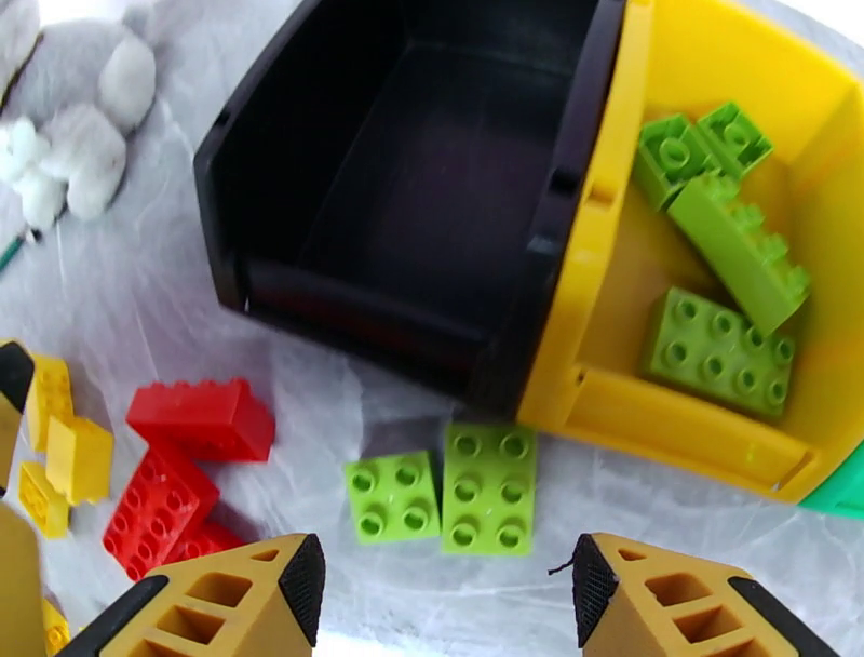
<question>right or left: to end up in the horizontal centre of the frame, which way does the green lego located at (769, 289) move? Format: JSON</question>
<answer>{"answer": "left"}</answer>
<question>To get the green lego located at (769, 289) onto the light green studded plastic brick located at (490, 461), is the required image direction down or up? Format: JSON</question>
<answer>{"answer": "down"}</answer>
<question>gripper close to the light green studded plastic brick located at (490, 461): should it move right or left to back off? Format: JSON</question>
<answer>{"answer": "left"}</answer>
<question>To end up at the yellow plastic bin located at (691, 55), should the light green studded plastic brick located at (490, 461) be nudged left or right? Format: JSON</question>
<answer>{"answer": "right"}</answer>
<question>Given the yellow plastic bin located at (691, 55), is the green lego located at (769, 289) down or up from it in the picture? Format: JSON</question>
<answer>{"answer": "down"}</answer>
